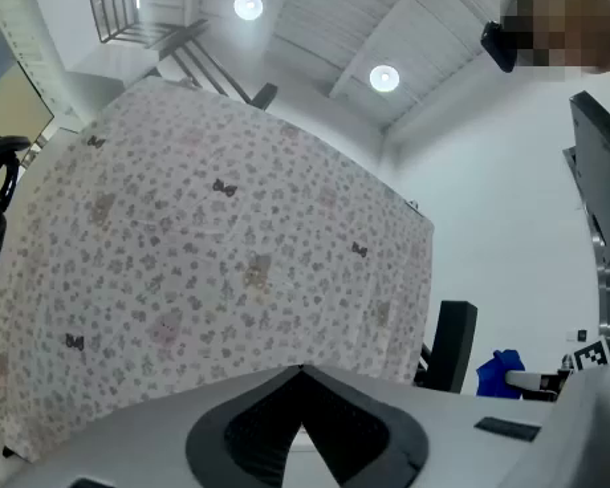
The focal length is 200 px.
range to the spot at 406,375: 0.841 meters
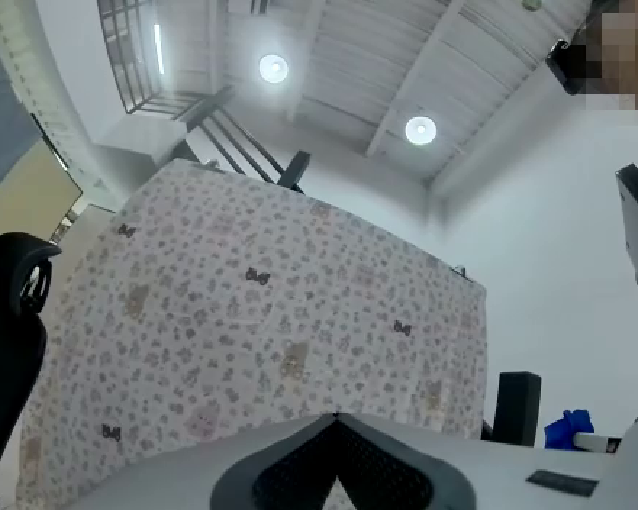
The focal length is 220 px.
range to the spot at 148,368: 0.554 meters
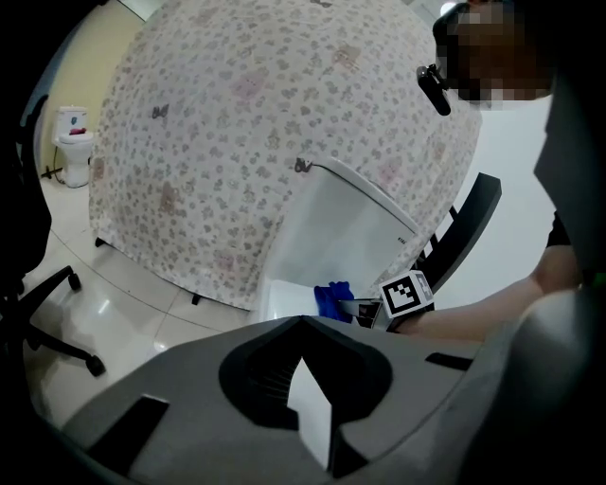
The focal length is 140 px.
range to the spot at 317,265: 0.362 meters
